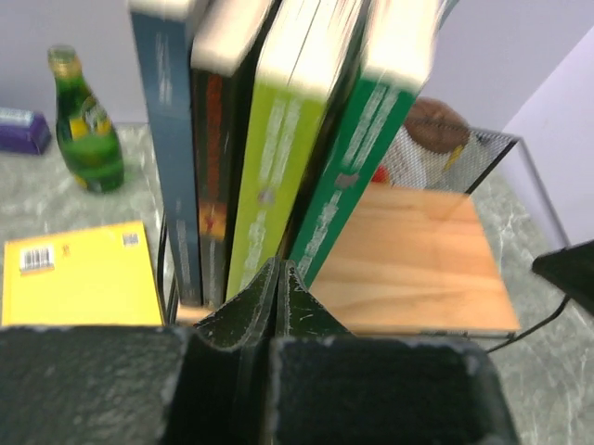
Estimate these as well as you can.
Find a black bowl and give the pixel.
I can't see the black bowl here.
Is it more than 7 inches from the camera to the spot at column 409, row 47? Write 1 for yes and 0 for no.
0
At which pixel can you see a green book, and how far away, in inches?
column 357, row 158, 6 inches
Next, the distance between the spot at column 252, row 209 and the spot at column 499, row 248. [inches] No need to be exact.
The distance from the spot at column 252, row 209 to the spot at column 499, row 248 is 22 inches.
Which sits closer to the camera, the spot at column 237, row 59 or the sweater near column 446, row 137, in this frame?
I can't spot any sweater.
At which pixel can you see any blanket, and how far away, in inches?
I can't find the blanket in this picture.
